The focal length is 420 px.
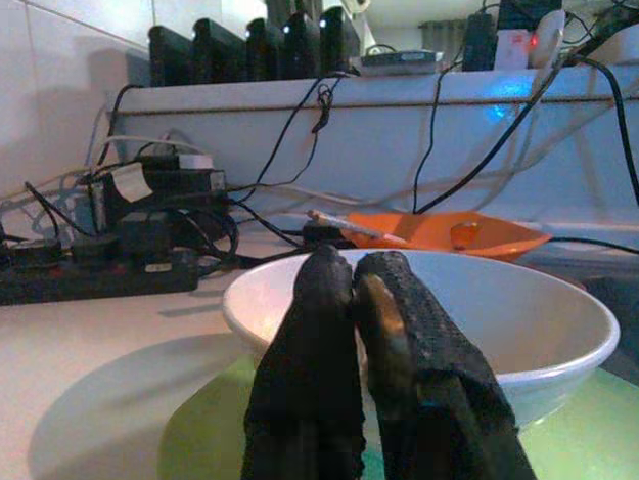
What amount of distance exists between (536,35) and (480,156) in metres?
0.170

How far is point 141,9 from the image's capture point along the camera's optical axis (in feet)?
2.471

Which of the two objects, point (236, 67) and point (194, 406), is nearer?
point (194, 406)

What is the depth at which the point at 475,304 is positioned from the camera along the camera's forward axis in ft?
0.783

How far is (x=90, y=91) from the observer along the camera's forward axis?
2.134 ft

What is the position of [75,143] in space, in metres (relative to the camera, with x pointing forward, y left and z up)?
(0.626, 0.371, 0.146)

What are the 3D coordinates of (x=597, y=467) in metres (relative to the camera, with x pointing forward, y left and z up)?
(0.164, -0.111, -0.091)

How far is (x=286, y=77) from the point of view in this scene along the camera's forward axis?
677mm

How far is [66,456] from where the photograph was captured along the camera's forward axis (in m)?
0.185

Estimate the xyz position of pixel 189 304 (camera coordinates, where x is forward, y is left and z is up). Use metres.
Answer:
(0.367, 0.116, -0.057)

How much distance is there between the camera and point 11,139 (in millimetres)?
536

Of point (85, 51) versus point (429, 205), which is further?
point (85, 51)

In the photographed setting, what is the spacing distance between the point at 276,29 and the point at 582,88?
0.461 m

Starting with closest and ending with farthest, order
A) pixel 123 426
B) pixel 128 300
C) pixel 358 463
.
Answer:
pixel 358 463, pixel 123 426, pixel 128 300

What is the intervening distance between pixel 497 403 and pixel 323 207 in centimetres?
56.1

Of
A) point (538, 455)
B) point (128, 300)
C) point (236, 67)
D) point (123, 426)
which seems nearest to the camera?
point (538, 455)

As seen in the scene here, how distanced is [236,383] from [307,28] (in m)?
0.588

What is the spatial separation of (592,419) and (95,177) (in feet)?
1.864

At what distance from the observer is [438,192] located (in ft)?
1.882

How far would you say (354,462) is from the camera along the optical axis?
61 mm

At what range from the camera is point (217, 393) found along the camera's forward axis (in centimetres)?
20.1

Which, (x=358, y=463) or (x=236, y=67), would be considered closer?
(x=358, y=463)

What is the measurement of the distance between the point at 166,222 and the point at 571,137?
500mm
